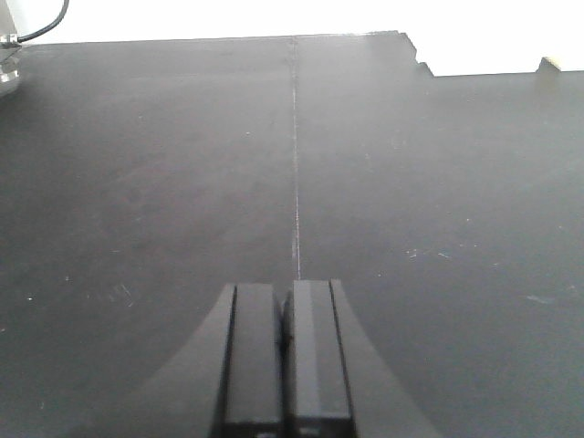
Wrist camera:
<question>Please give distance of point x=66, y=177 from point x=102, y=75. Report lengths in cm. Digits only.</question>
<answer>26.7</answer>
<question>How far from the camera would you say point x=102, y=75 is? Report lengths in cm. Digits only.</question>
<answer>63.6</answer>
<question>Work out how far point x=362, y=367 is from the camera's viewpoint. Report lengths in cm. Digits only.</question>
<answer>8.1</answer>
